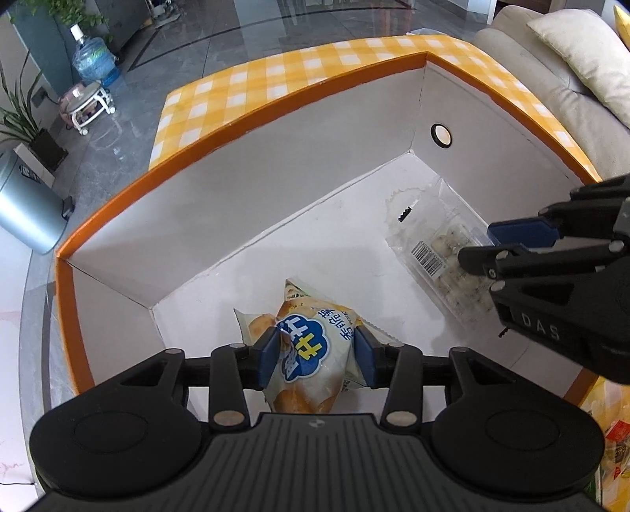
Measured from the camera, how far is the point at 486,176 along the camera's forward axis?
20.1cm

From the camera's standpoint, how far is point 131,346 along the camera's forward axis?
16.1 centimetres

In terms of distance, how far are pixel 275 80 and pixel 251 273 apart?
11.29 inches

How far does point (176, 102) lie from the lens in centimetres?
36.1

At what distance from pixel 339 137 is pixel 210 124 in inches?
8.06

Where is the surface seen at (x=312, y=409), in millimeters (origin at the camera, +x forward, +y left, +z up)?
(118, 2, -63)

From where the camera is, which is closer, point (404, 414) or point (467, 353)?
point (404, 414)

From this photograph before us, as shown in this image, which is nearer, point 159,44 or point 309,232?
point 309,232

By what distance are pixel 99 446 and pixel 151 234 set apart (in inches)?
6.30

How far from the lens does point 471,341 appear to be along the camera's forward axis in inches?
7.63

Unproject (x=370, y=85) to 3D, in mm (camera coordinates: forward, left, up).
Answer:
(179, -38, 127)

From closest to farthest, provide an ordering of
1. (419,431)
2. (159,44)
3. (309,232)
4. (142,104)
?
(419,431), (309,232), (142,104), (159,44)

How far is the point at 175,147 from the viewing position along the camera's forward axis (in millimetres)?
312

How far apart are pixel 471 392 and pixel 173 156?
17.3cm

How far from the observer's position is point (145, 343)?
18.1 cm

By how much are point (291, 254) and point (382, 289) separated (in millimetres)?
77

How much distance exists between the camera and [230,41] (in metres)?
1.310

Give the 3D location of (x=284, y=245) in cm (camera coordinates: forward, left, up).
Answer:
(24.0, 2.6, 1.5)

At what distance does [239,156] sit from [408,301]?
15.6cm

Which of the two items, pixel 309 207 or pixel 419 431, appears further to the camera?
pixel 309 207

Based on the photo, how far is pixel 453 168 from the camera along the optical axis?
0.230 metres

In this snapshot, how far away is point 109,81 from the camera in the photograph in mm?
1308

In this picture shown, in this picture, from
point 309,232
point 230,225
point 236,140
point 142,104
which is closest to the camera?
point 236,140
